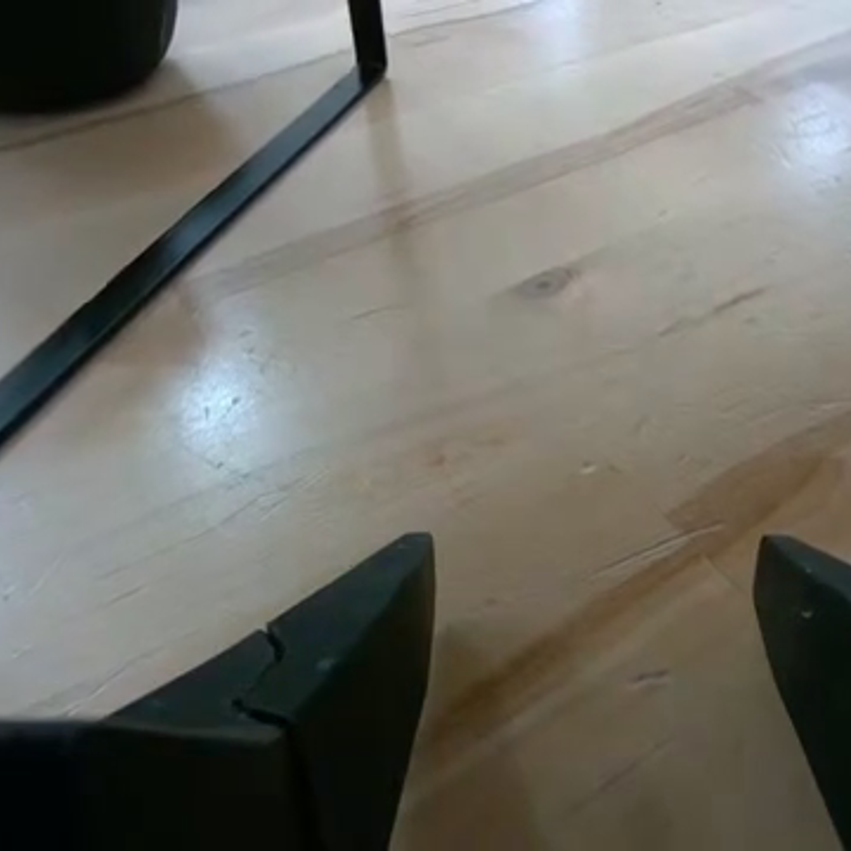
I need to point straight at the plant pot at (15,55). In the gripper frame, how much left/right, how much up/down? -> Left: 15.3 cm, up: 8.2 cm
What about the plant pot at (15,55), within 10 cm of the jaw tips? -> No
